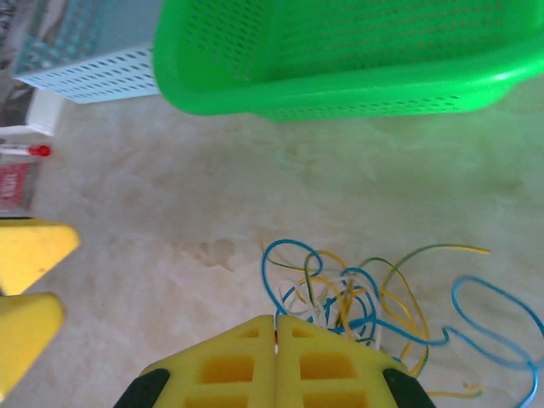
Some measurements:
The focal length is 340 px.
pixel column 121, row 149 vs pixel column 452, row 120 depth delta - 0.18 meters
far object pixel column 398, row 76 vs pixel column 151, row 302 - pixel column 151, row 302
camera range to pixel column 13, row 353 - 0.13 meters
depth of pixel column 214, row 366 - 0.07 meters
